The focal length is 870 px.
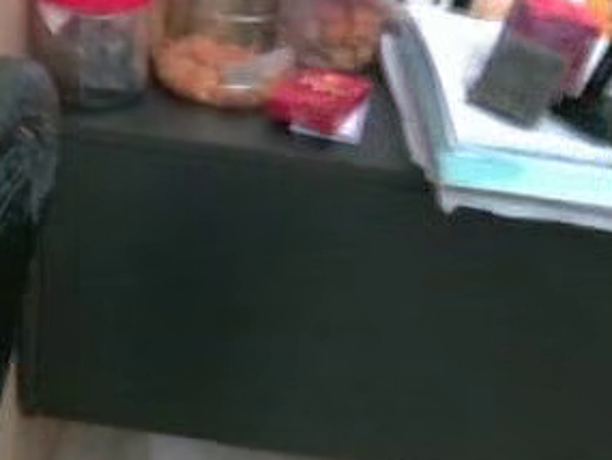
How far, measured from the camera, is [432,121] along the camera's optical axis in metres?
0.712

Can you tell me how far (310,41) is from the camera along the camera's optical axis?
0.821 m

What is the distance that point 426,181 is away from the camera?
702 millimetres

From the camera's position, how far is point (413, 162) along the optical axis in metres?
0.714

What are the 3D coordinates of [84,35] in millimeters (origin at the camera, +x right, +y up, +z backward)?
(-177, 155, -671)

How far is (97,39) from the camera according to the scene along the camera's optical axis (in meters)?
0.677

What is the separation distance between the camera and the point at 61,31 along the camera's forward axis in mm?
669

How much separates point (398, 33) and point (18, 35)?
38.5 cm

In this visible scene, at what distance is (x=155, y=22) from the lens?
2.417ft

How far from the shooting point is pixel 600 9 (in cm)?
91.6

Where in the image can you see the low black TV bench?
(389, 319)

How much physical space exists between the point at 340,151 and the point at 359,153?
17 millimetres

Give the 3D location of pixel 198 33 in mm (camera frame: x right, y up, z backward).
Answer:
(-95, 173, -747)
